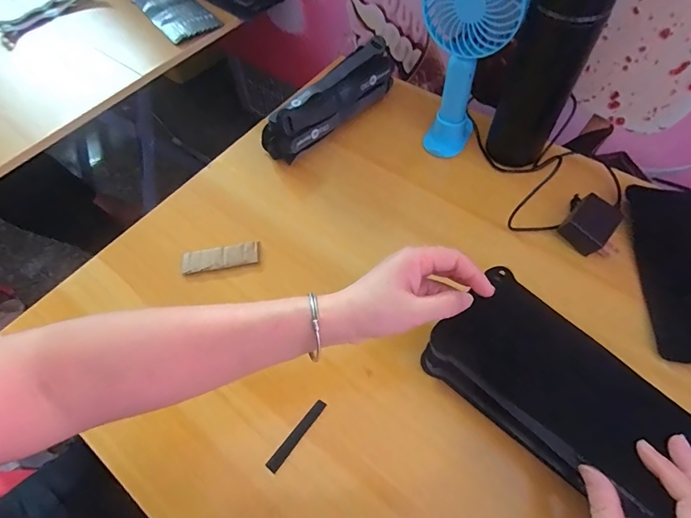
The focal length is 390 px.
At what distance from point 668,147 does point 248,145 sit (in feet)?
1.770

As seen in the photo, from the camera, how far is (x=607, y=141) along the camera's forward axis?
1.733ft

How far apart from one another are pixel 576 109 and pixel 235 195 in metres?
0.474

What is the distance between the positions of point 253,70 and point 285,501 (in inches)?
40.91

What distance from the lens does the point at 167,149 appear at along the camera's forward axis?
1.156 m

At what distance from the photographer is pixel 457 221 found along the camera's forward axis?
0.475 meters

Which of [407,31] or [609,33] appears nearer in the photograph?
[609,33]

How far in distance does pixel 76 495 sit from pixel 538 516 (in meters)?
0.431

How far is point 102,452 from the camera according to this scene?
34.9 centimetres

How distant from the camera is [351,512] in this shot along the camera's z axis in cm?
32.5

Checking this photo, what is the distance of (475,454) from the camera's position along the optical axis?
1.137ft

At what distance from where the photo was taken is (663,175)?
0.514 m

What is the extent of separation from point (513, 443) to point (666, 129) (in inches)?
16.65

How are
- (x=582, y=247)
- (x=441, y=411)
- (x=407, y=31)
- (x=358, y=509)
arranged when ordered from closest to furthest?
(x=358, y=509)
(x=441, y=411)
(x=582, y=247)
(x=407, y=31)

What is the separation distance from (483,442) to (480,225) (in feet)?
0.798

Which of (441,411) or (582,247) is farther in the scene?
(582,247)

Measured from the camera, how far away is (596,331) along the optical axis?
39.9 cm

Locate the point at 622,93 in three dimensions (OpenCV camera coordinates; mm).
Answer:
(340, -203, 478)

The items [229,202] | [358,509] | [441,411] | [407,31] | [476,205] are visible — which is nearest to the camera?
[358,509]

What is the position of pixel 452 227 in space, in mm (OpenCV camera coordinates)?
(129, -38, 471)

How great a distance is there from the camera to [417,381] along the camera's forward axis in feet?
1.224

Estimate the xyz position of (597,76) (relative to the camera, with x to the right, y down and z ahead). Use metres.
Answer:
(0.313, -0.227, 0.483)

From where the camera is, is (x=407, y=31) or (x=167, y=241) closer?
(x=167, y=241)
